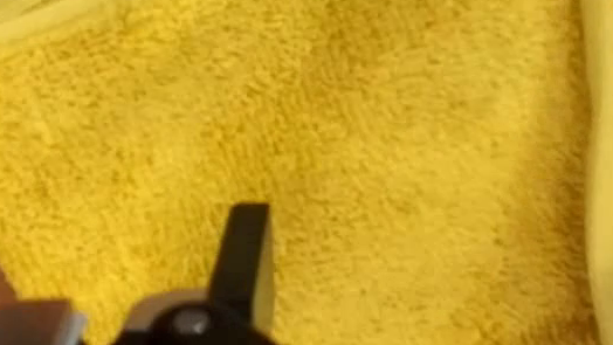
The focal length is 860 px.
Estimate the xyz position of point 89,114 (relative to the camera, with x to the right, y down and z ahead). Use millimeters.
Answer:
(-50, -14, 202)

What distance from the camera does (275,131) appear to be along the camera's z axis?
0.673ft

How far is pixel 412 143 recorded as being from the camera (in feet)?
0.674

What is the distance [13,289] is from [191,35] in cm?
8.1

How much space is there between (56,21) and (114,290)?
6.5 cm

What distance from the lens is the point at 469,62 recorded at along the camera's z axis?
0.200 meters

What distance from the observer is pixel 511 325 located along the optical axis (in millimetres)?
217

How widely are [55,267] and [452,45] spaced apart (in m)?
0.108

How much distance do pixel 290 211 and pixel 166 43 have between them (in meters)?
0.049

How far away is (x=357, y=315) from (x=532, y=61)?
2.99 inches

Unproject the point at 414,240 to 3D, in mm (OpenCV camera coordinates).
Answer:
(27, 17, 211)

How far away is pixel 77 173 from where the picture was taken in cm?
20.5

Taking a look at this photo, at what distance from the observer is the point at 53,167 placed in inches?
8.05

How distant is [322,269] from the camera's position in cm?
21.2

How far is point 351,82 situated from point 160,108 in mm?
45

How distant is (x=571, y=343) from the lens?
0.219 m

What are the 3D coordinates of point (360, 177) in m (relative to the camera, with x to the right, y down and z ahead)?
(0.013, 0.001, 0.207)

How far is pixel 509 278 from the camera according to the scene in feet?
0.704
